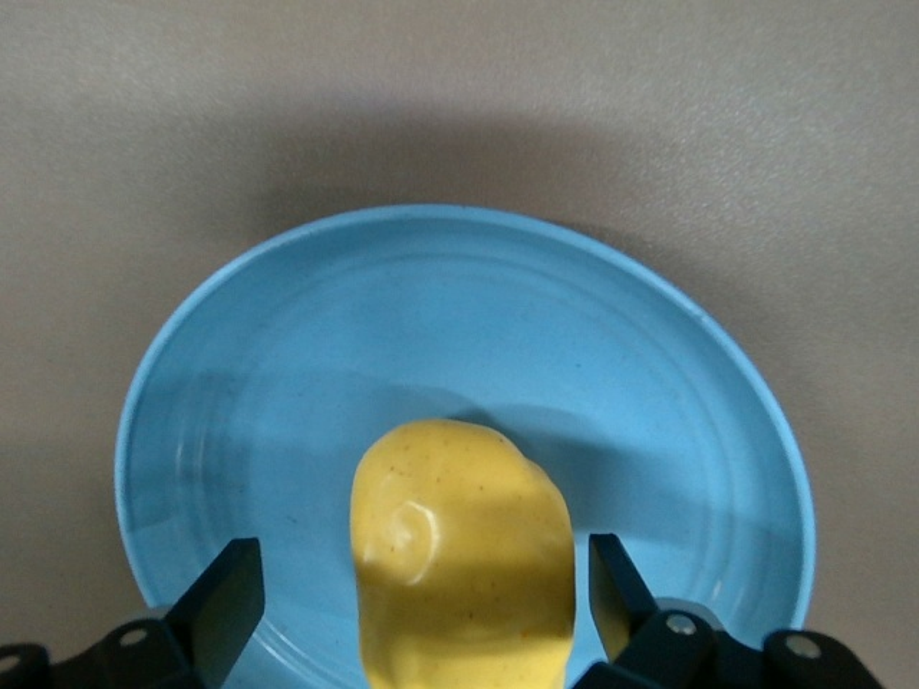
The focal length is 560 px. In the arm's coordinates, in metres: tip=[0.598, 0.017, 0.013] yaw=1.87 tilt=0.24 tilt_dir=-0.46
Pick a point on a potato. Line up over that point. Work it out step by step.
Potato: pixel (461, 553)
Spot straight below the gripper: (426, 548)
Error right in the image ≈ 0.014 m
Error up in the image ≈ 0.016 m
Image right, in the arm's axes = (cos(yaw), sin(yaw)) = (cos(1.87), sin(1.87)) = (-0.295, 0.956)
Image up, in the arm's axes = (-sin(yaw), cos(yaw)) = (-0.956, -0.295)
Move = error right * image right + error up * image up = 0.014 * (-0.295, 0.956) + 0.016 * (-0.956, -0.295) = (-0.019, 0.009) m
Target = tip + move = (0.598, 0.017) + (-0.019, 0.009) = (0.579, 0.026) m
Length of the move = sqrt((-0.019)^2 + 0.009^2) = 0.021 m
Lined up before moving (within 0.02 m)? 0.021 >= 0.02, so no
